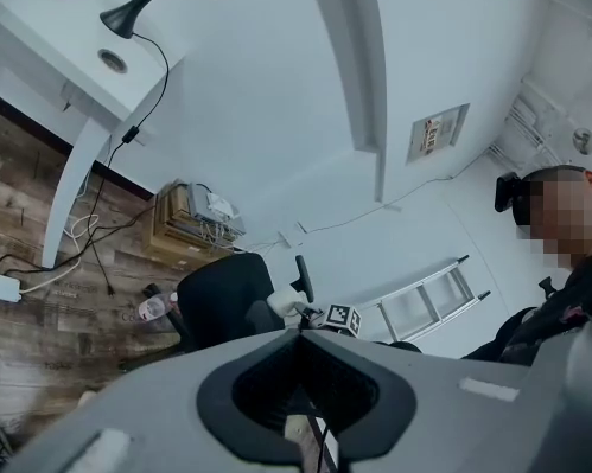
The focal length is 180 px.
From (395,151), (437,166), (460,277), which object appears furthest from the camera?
(437,166)

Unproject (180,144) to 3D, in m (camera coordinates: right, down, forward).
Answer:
(-0.556, -0.453, 0.735)

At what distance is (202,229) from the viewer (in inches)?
36.28

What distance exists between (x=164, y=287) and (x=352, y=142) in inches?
55.78

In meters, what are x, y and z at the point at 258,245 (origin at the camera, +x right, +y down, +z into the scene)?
(-0.352, 0.087, 1.646)

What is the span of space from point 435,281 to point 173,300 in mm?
1847

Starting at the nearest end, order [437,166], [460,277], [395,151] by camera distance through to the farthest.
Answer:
1. [395,151]
2. [460,277]
3. [437,166]

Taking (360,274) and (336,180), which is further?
(360,274)

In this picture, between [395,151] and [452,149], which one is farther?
[452,149]

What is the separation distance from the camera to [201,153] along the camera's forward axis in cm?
82.3

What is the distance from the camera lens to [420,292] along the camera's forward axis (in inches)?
50.11

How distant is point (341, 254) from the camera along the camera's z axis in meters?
1.64

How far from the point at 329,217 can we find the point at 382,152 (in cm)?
76.9

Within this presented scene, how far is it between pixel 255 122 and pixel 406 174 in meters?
1.23

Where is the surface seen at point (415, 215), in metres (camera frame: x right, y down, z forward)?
(1.151, -0.212, 1.542)

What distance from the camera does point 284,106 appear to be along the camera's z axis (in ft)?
2.48

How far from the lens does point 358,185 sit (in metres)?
1.46

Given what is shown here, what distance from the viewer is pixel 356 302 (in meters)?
1.49

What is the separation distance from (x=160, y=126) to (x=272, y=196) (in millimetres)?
795

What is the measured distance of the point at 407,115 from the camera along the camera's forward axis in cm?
81.8

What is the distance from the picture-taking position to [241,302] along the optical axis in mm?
577

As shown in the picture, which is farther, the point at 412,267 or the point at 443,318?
the point at 412,267

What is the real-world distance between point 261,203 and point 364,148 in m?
0.82
